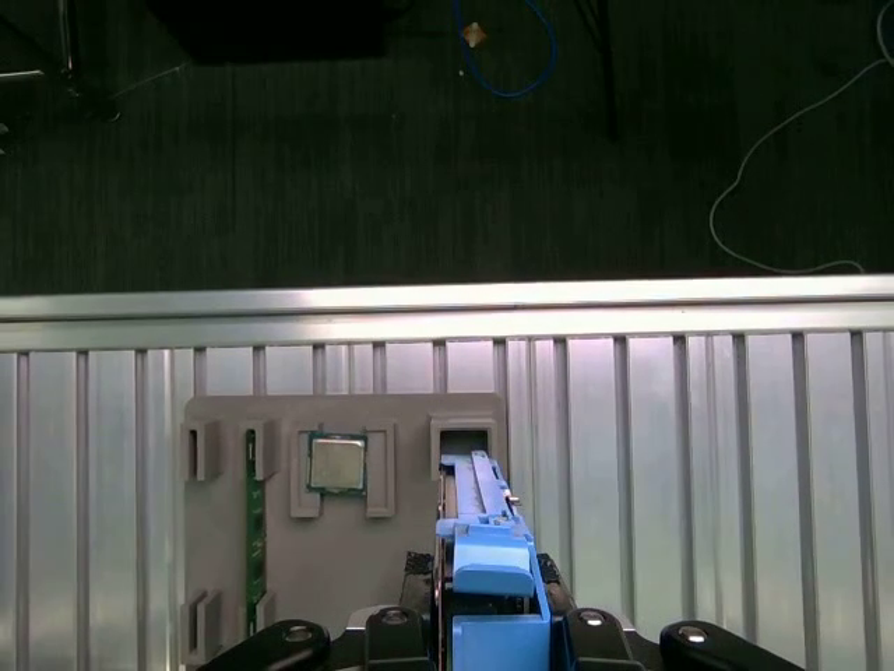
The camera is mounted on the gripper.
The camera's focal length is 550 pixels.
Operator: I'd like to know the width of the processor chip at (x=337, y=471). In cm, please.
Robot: 3.4 cm
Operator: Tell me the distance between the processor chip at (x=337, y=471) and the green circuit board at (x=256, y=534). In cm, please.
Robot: 6.2 cm
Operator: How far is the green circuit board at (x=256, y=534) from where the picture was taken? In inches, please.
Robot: 13.2 in
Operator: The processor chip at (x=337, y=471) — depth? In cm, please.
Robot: 34.0 cm
